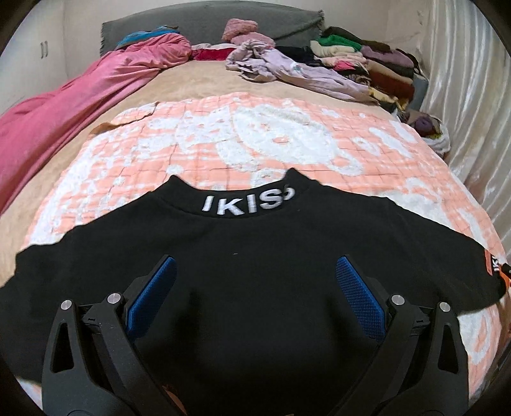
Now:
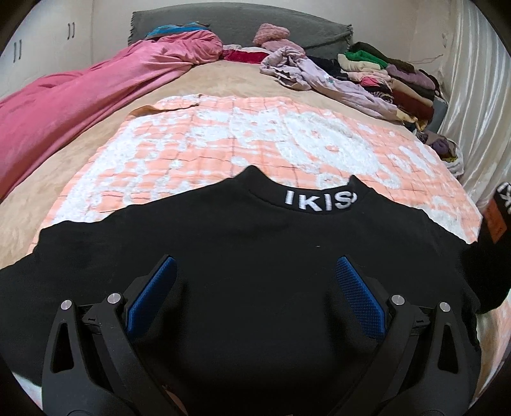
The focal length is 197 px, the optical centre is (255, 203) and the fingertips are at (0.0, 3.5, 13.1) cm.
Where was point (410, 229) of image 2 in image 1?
[367, 222]
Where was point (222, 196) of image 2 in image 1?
[145, 210]
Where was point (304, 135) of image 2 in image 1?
[251, 130]
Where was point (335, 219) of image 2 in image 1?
[261, 220]
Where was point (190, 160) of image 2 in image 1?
[131, 175]
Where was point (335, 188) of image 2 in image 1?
[262, 186]
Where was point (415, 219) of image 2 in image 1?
[375, 210]
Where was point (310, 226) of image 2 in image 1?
[229, 232]
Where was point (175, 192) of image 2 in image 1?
[113, 208]
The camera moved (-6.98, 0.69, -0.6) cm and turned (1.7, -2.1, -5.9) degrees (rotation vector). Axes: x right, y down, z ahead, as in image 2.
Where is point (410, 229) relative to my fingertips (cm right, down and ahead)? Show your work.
Match in image 1: (367, 222)
Lens distortion: too large to triangulate
Depth: about 17.9 cm
Right of the camera: about 18.5 cm
Down from the camera: about 3.0 cm
From the fingertips = (right, down, depth) - fingertips = (18.5, 3.0, 17.9) - (0.0, 3.5, 13.1) = (18.5, -0.5, 4.8) cm
Would closing now pinch that exact spot? no
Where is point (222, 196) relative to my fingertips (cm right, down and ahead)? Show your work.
Match in image 1: (145, 210)
Lens distortion: too large to triangulate
Depth: about 16.9 cm
Right of the camera = (x - centre x) * depth / focal length = (222 - 255) * 16.9 / 197 = -2.8 cm
Down from the camera = (y - centre y) * depth / focal length = (196 - 203) * 16.9 / 197 = -0.6 cm
From the fingertips = (right, down, depth) - fingertips = (-2.8, -0.6, 16.9) - (0.0, 3.5, 13.1) = (-2.8, -4.1, 3.8) cm
Would closing now pinch that exact spot? no
